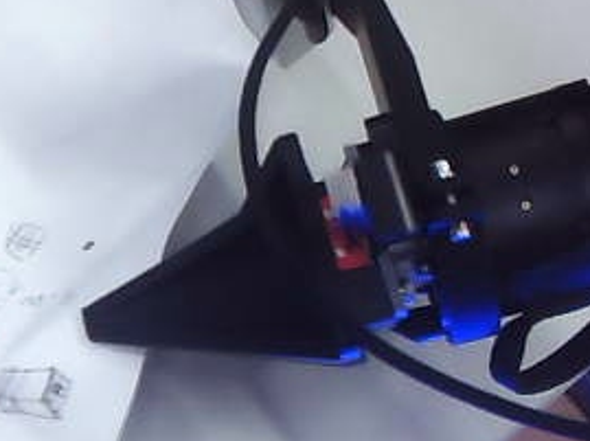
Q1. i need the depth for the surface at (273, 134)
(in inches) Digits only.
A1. 15.2

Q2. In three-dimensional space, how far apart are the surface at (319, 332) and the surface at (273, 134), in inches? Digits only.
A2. 5.3

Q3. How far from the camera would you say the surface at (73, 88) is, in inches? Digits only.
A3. 14.1

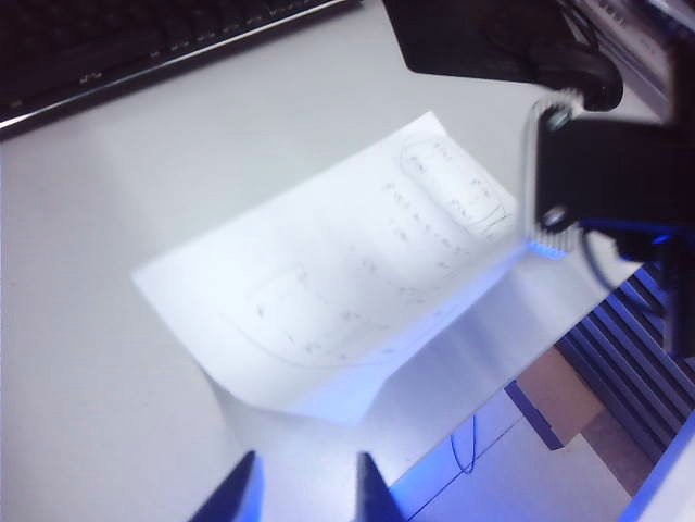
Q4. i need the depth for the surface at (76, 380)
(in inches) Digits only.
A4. 10.3

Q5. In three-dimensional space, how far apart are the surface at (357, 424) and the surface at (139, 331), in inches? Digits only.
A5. 5.4

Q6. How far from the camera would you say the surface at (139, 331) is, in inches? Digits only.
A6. 11.2

